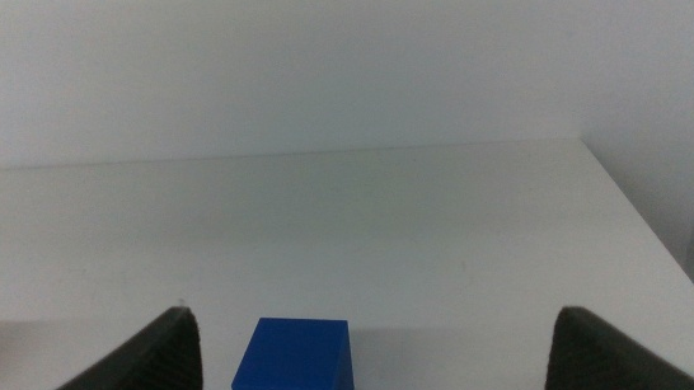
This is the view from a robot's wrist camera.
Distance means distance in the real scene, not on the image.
The straight-line distance between the point at 234,214 and the point at 305,5 is 21.6 centimeters.
The z-distance from the camera to the point at 453,19 is 56.8 centimeters.
The depth of the point at 169,264 is 46.1 centimeters.
The depth of the point at 164,343 is 9.7 centimeters.
